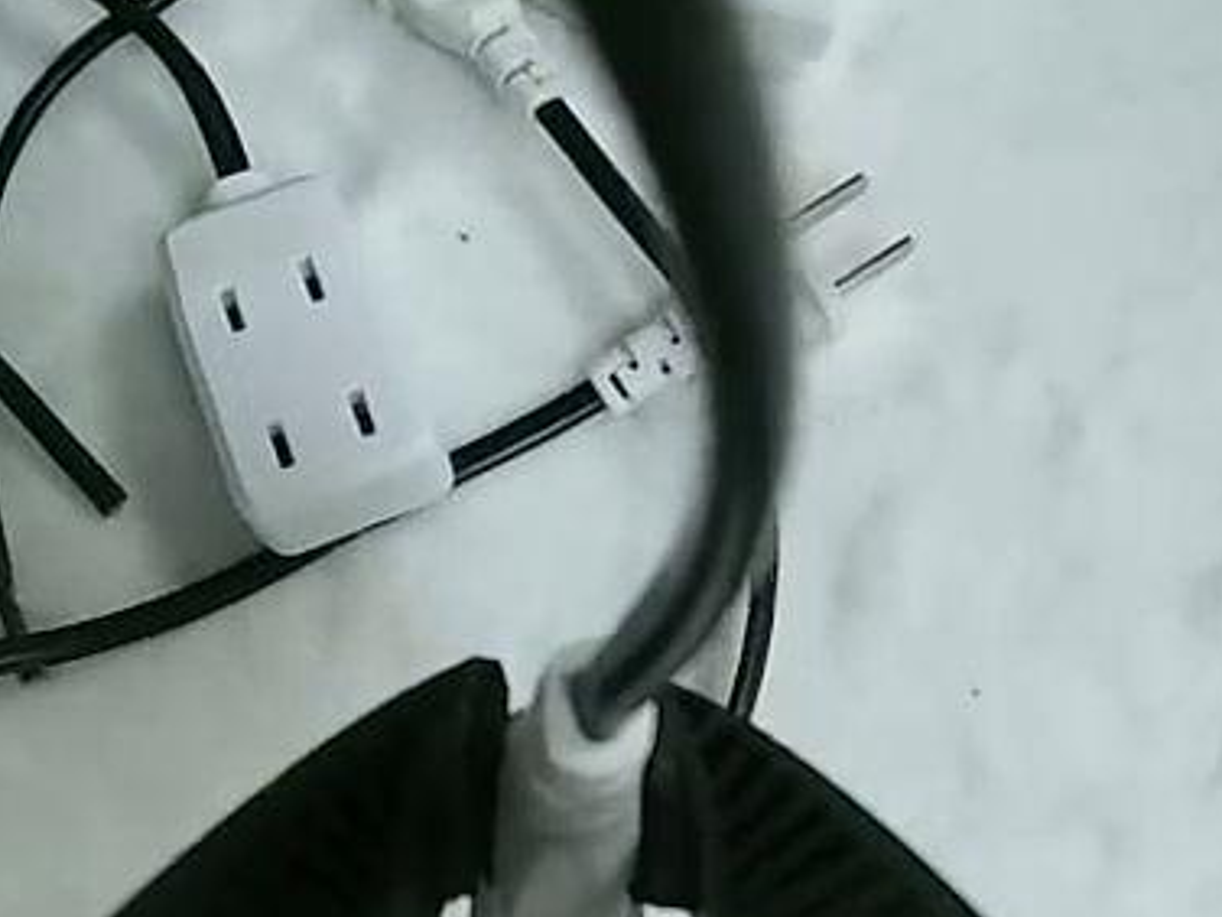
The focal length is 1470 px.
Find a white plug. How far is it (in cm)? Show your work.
Pixel: (554, 886)
Edges: (495, 825), (639, 846)
Apparent size = √((639 − 495)² + (846 − 825)²) = 146 px
True size ≈ 1.3 cm
Depth = focal length × true size ÷ apparent size = 1470 × 1.3 ÷ 146 = 13.1 cm
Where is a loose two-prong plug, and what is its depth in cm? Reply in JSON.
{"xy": [820, 310], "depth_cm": 22.1}
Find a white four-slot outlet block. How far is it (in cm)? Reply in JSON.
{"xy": [300, 365], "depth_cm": 20.9}
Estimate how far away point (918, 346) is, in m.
0.229
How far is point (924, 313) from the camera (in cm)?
23.1
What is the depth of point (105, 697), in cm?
21.6
